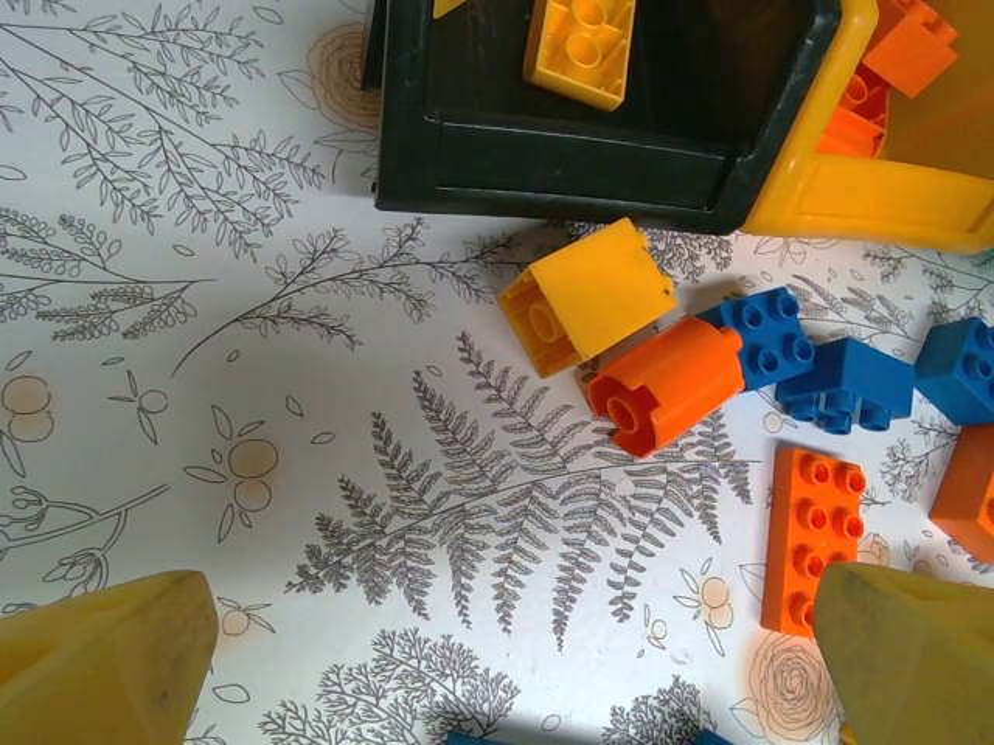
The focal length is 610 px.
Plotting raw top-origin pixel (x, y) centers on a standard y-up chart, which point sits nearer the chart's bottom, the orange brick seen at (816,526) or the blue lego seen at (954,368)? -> The blue lego.
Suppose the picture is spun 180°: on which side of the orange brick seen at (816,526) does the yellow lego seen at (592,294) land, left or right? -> Right.
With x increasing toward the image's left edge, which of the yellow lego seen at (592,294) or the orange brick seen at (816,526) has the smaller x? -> The orange brick.
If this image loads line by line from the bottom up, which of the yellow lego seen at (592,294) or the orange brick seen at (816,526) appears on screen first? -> The orange brick.
